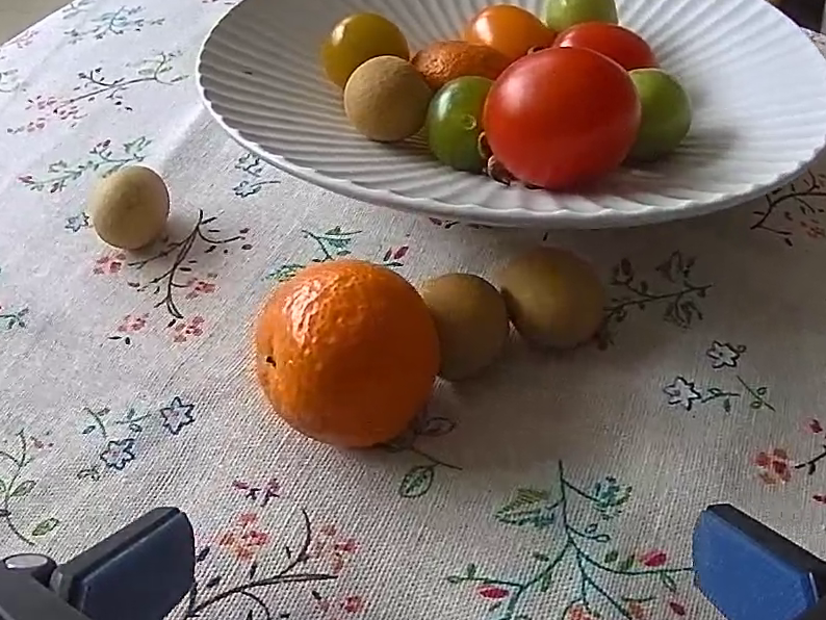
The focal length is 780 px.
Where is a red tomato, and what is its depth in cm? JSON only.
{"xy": [562, 115], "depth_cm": 18.3}
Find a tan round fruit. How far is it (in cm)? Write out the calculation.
Position in the image: (469, 313)
Edge pixels: (456, 274), (480, 372)
Span in the image = √((480 - 456)² + (372 - 274)²) = 101 px
True span ≈ 2.4 cm
Depth = focal length × true span / span in the image = 780 × 2.4 / 101 = 18.5 cm
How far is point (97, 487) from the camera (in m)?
0.170
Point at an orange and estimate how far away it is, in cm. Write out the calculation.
Position in the image: (342, 341)
Edge pixels: (347, 260), (347, 446)
Span in the image = 446 - 260 = 186 px
True span ≈ 3.9 cm
Depth = focal length × true span / span in the image = 780 × 3.9 / 186 = 16.4 cm
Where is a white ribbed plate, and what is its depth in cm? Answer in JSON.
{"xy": [764, 93], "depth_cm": 23.1}
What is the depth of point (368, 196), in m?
0.174
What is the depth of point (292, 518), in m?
0.165
